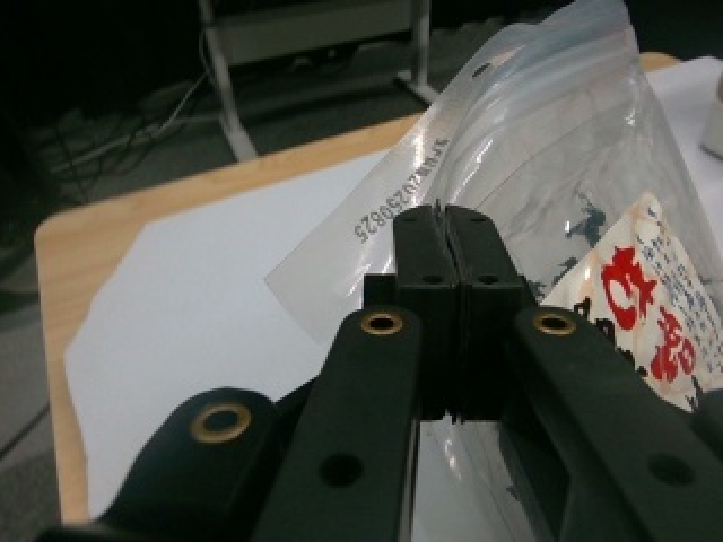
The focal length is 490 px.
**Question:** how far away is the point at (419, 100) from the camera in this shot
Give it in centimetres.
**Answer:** 193.8 centimetres

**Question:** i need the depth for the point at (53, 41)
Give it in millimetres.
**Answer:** 1682 millimetres

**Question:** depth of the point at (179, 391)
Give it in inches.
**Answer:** 11.4 inches

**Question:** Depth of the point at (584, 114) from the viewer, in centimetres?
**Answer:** 16.7 centimetres

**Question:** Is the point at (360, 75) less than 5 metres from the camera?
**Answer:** yep

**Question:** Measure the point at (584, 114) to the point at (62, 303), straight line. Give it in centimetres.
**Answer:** 35.6 centimetres

